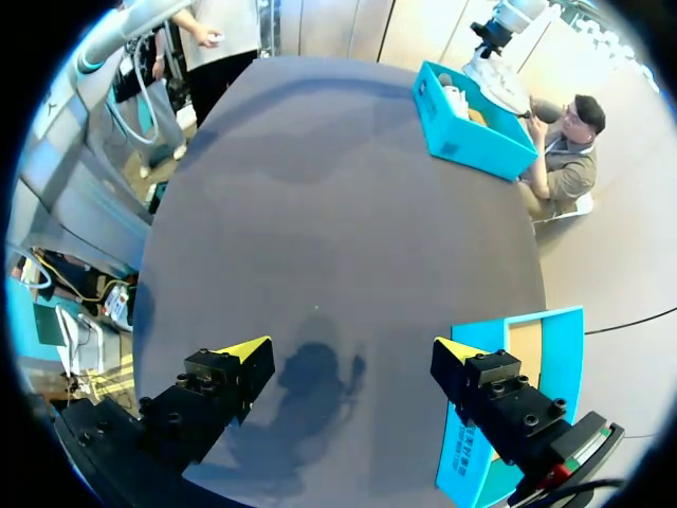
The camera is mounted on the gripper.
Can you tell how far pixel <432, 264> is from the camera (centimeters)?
around 41 cm
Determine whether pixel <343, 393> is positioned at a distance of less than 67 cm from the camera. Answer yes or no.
yes
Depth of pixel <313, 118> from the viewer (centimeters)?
around 49 cm
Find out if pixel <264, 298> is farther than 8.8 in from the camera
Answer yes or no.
yes
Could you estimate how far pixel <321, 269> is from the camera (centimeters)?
around 37 cm
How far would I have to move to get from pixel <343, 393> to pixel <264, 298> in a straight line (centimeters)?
around 20 cm
